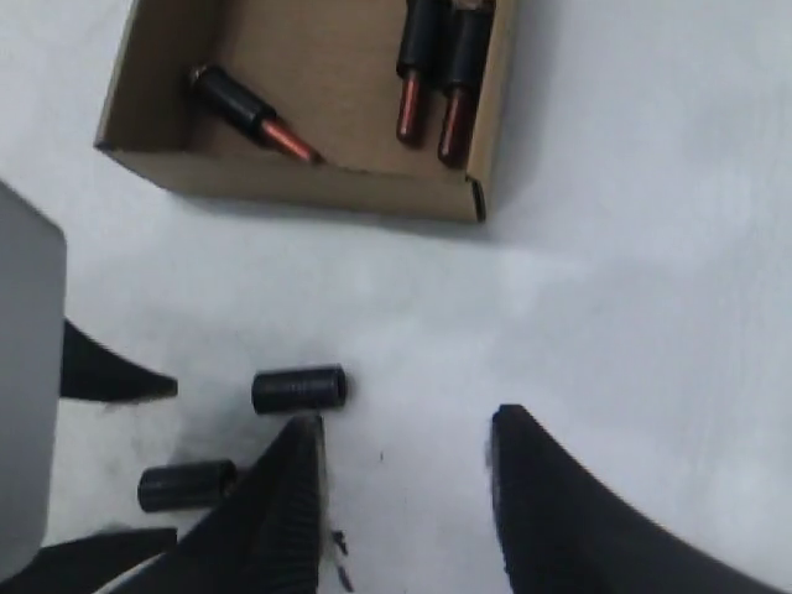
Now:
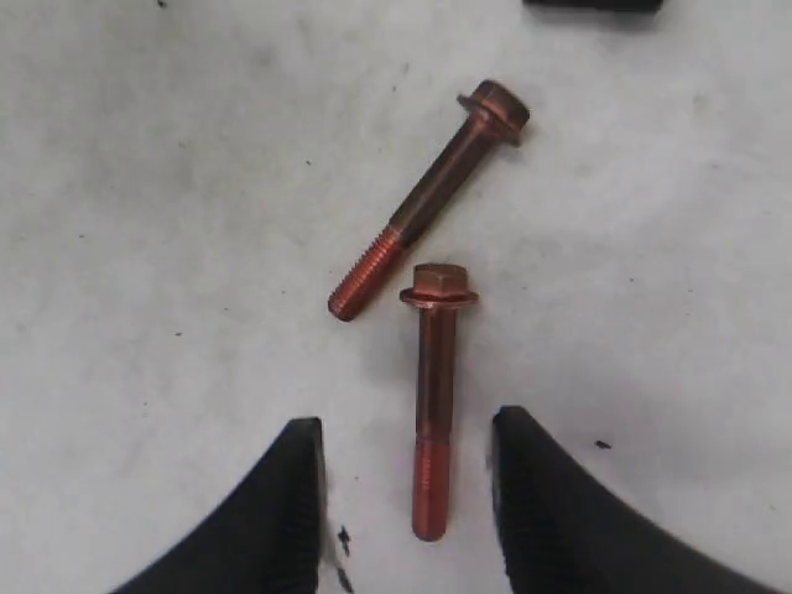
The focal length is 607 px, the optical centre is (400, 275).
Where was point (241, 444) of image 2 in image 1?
out of view
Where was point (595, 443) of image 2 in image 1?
out of view
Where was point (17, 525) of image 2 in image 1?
out of view
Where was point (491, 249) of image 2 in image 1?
out of view
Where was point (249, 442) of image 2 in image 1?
out of view
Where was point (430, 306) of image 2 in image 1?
out of view
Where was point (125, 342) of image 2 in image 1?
out of view
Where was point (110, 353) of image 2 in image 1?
out of view
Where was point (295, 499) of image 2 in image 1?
on the gripper
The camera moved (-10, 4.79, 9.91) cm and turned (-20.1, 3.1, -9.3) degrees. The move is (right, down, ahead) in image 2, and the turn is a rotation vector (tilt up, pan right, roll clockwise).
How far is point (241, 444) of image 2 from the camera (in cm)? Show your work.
In image 1: out of view, so can't triangulate
Depth ≈ 17.8 cm
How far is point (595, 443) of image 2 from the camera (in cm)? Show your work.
In image 1: out of view, so can't triangulate
Depth ≈ 16.7 cm
